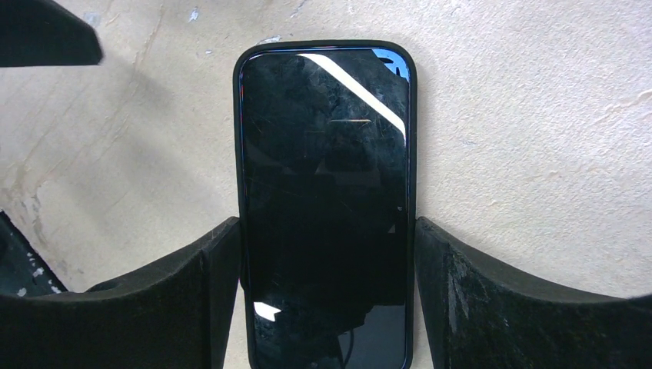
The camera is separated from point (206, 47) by 183 millimetres.
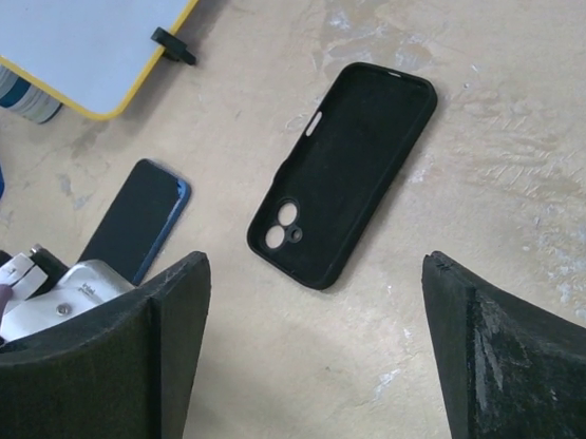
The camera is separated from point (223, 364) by 310 millimetres.
